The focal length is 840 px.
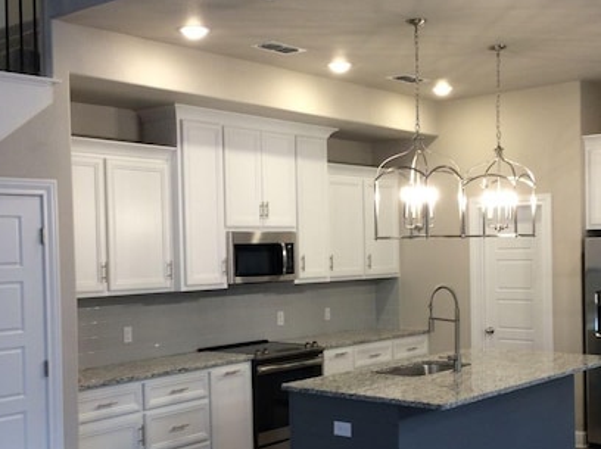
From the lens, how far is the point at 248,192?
20.3ft

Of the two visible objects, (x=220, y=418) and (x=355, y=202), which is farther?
(x=355, y=202)

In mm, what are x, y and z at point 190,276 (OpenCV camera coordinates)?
(-756, 357, 5785)

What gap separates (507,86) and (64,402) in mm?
4208

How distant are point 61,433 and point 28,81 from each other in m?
1.90

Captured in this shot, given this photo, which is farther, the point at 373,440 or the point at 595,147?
the point at 595,147

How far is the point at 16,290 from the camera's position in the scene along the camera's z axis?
4.42m

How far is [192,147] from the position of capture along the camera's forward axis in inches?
229

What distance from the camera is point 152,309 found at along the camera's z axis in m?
5.93

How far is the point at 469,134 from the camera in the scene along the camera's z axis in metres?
7.23

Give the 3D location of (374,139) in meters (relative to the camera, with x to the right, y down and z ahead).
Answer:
(0.68, -0.78, 7.69)

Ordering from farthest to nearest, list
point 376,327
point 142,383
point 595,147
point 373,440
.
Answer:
1. point 376,327
2. point 595,147
3. point 142,383
4. point 373,440

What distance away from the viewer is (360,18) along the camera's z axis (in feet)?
15.2

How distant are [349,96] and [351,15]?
6.55ft

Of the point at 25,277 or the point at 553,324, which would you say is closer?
the point at 25,277

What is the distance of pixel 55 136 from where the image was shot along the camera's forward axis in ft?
15.1

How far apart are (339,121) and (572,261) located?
216cm

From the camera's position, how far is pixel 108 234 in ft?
17.6

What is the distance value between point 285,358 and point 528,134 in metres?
2.73

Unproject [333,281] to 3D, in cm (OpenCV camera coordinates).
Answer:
(29, 51, 733)

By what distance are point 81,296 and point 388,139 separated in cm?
352

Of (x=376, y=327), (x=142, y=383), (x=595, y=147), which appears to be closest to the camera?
(x=142, y=383)

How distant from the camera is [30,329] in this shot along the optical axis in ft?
14.6
